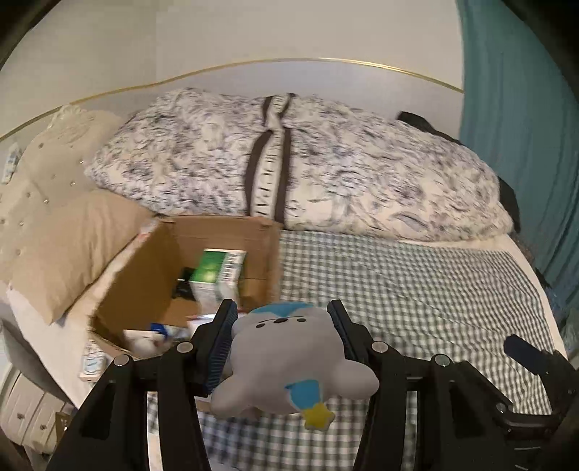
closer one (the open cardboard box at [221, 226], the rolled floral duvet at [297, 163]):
The open cardboard box.
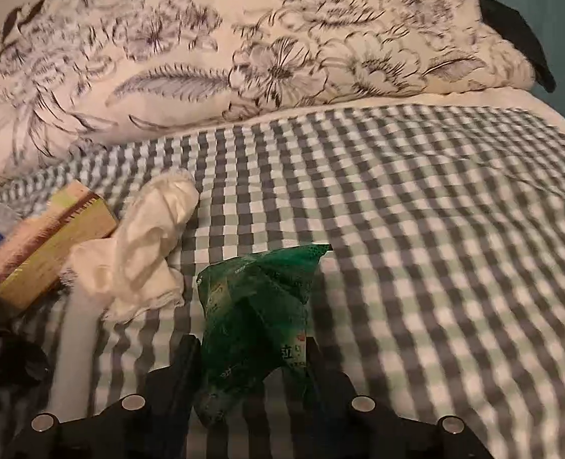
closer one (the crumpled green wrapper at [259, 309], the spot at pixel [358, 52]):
The crumpled green wrapper at [259, 309].
